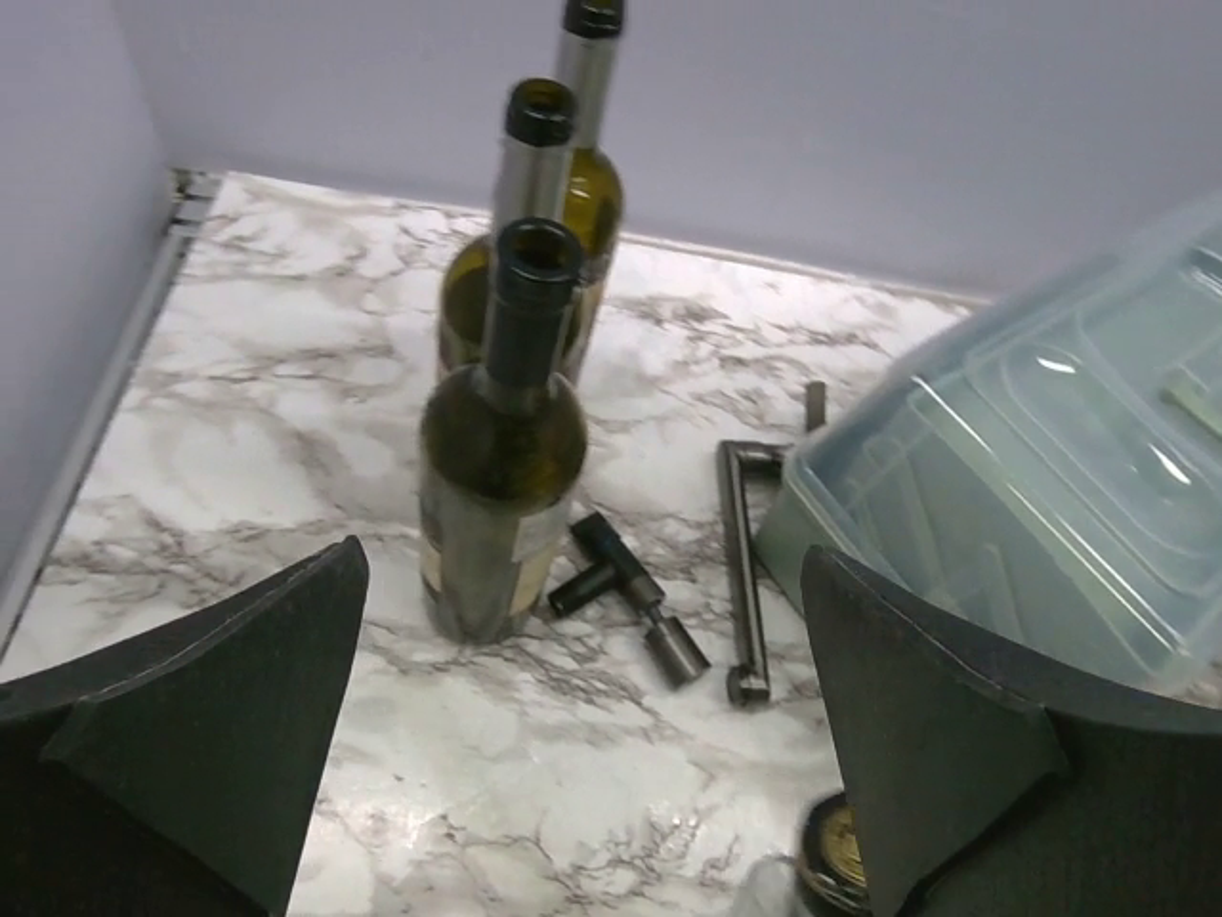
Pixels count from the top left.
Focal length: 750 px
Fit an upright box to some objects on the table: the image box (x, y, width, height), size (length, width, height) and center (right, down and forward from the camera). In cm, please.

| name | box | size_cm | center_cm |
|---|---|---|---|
| green glass wine bottle | [420, 218, 166, 426] | [6.6, 5.3, 29.1] | [-5.4, 2.2, 35.1] |

